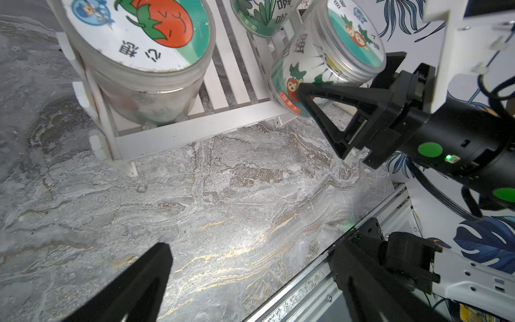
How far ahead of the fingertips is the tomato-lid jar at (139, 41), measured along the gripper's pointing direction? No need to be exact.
About 0.05 metres along the axis.
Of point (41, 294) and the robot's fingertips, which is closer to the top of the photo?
The robot's fingertips are nearer the top of the photo than point (41, 294).
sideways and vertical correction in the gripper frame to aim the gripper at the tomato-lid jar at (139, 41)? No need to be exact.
Go 0.06 metres to the left and 0.09 metres up.
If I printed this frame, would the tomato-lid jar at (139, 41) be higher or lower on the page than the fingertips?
In the frame, the tomato-lid jar at (139, 41) appears higher than the fingertips.
